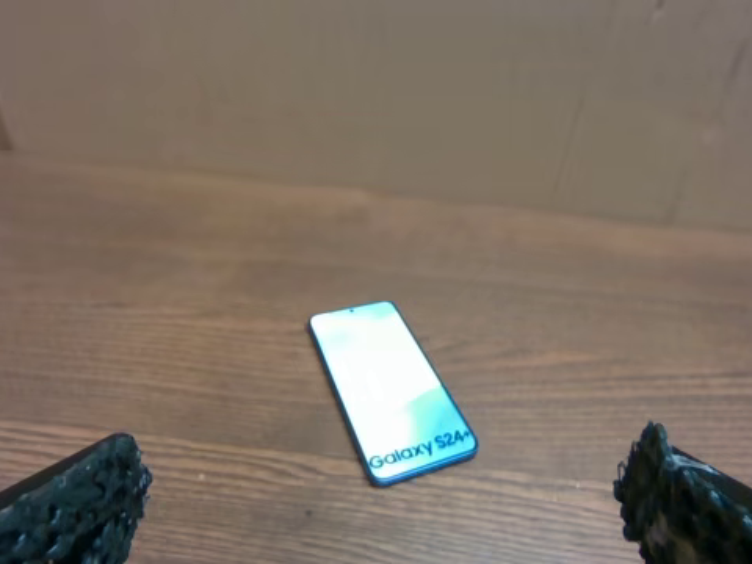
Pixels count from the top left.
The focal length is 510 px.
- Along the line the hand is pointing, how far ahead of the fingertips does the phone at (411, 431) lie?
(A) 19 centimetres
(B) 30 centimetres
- A
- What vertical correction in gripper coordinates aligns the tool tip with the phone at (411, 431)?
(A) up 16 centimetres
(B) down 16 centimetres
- B
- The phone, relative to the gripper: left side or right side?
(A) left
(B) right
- B
